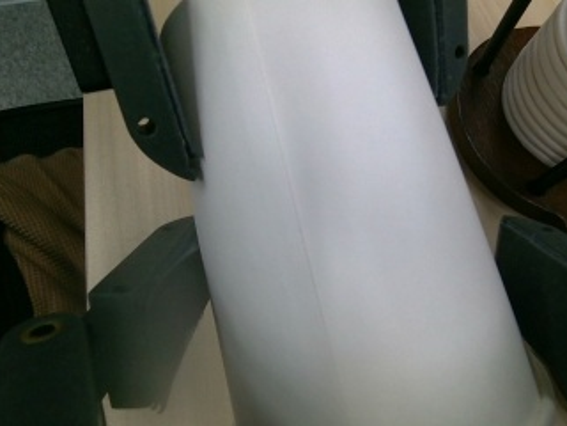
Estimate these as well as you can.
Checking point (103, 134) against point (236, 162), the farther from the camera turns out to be point (103, 134).
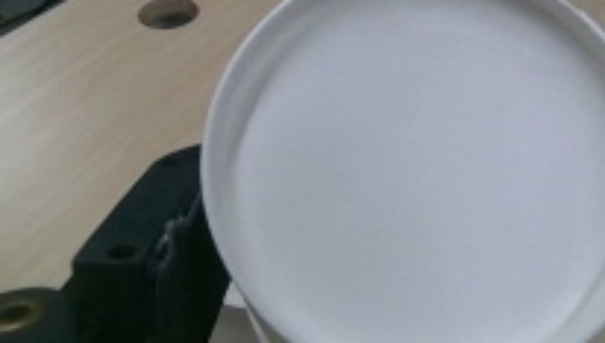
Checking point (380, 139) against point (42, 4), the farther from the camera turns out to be point (42, 4).
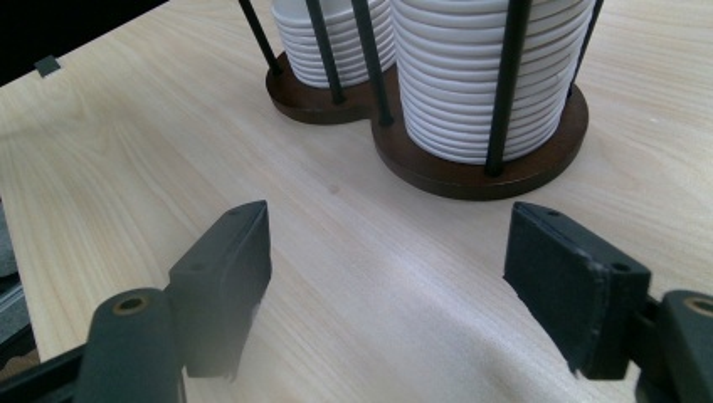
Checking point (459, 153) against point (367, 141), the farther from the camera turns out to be point (367, 141).
